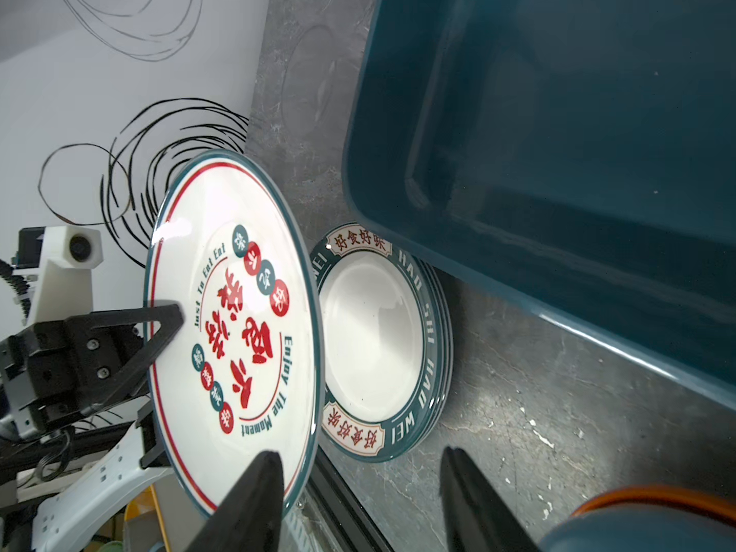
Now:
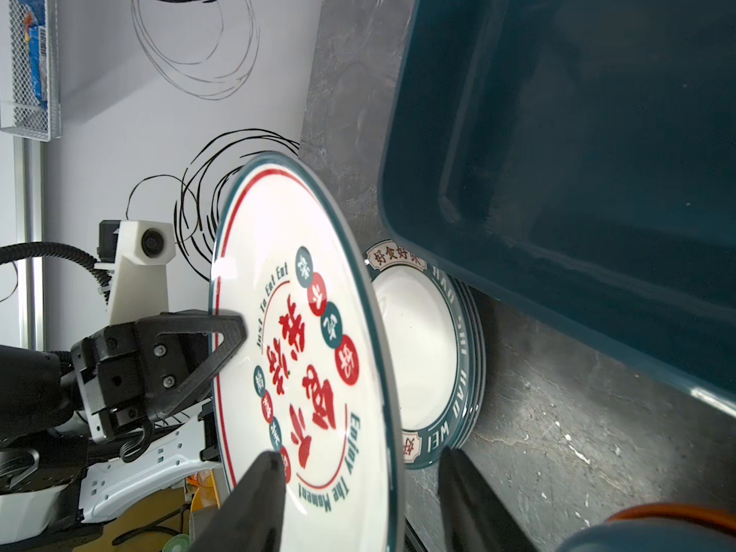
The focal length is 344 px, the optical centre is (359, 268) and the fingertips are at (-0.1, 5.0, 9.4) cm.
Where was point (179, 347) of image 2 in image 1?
[111, 340]
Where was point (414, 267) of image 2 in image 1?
[378, 252]
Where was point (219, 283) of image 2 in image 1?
[155, 276]
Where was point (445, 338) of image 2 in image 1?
[411, 327]
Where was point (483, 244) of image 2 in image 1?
[451, 229]
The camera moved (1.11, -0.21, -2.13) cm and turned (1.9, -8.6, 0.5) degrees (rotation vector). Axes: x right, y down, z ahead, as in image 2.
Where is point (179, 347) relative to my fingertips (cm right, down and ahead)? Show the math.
Match in image 1: (111, 340)
Lens distortion: small
With the camera's turn undone = (111, 340) rotated by (-1.9, 8.6, -0.5) degrees = (181, 347)
Shift in x = 181 - 179 = 2 px, too small to triangulate
Depth by eye ≈ 24.4 cm
Right of the camera ≈ -12.8 cm
Down from the camera ≈ 5.2 cm
From the fingertips = (right, down, depth) - fingertips = (-12.8, 5.2, 24.4) - (-0.1, 5.0, 9.4) = (-12.7, 0.2, 15.0) cm
Is that point where the fingertips would close? no
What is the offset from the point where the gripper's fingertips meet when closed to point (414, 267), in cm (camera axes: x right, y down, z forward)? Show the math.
Match in image 1: (378, 252)
Lens distortion: small
With the camera's turn undone = (378, 252) rotated by (-1.9, 8.6, -0.5) degrees = (430, 263)
Shift in x = 430 - 414 = 16 px
Pixels from centre = 430 - 359 = 71 px
Depth = (focal length * move right - pixels from centre * move ahead) / shift = (344 * 1.11 - 71 * (-2.13)) / 16 = (381.84 - (-151.23)) / 16 = 533.07 / 16 = 33.3 cm
Right of the camera = (x - centre x) * depth / focal length = (414 - 359) * 33.3 / 344 = 5.3 cm
Down from the camera = (y - centre y) * depth / focal length = (267 - 268) * 33.3 / 344 = -0.1 cm
From the fingertips = (right, down, depth) - fingertips = (5.3, -0.1, 33.3) - (-0.1, 5.0, 9.4) = (5.4, -5.1, 23.9) cm
Is that point where the fingertips would close? no
